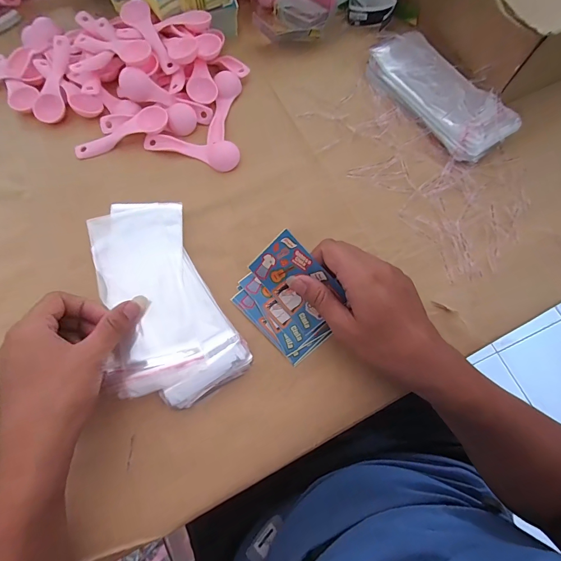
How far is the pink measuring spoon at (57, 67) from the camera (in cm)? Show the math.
Edges: (68, 38), (42, 122)
Actual size across the line of sight ≈ 10.8 cm
Size in pixels = √((68 - 42)² + (122 - 38)²) = 88 px
Focal length ≈ 340 px
Distance = focal length × actual size / size in pixels = 340 × 10.8 / 88 = 41.7 cm
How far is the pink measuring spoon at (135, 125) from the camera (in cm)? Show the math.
Edges: (75, 148), (167, 114)
Actual size across the line of sight ≈ 11.4 cm
Size in pixels = √((167 - 75)² + (148 - 114)²) = 98 px
Distance = focal length × actual size / size in pixels = 340 × 11.4 / 98 = 39.6 cm
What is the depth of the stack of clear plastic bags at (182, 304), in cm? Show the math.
Edges: (112, 203), (201, 397)
Actual size across the line of sight ≈ 20.6 cm
Size in pixels = √((201 - 112)² + (397 - 203)²) = 213 px
Distance = focal length × actual size / size in pixels = 340 × 20.6 / 213 = 32.9 cm
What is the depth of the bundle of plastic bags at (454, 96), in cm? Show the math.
Edges: (386, 39), (494, 146)
Actual size across the line of sight ≈ 18.5 cm
Size in pixels = √((494 - 386)² + (146 - 39)²) = 152 px
Distance = focal length × actual size / size in pixels = 340 × 18.5 / 152 = 41.4 cm
